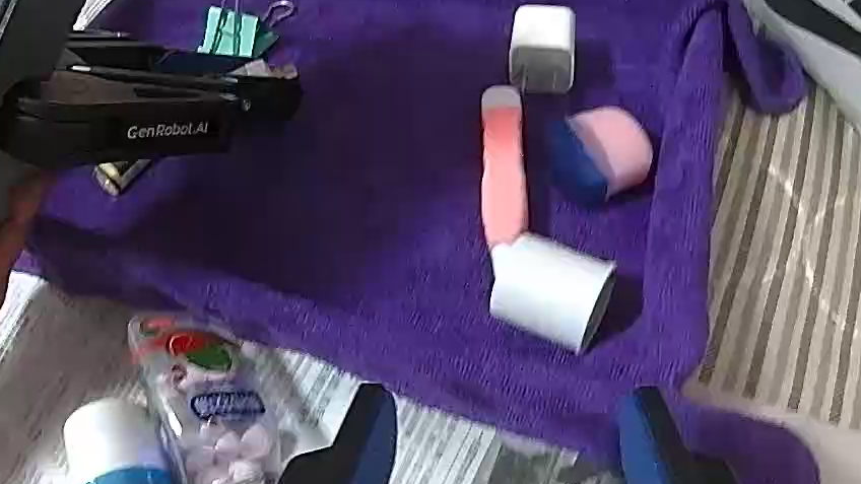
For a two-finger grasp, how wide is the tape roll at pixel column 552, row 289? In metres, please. About 0.036 metres.
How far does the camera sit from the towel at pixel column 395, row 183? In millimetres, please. About 241 millimetres.
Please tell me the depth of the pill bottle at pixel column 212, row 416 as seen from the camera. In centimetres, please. About 16.1 centimetres.
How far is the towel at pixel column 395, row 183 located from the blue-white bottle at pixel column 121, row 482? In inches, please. About 5.9 inches.
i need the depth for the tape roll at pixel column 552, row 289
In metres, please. About 0.181 metres.
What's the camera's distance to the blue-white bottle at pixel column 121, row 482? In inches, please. About 5.8 inches.
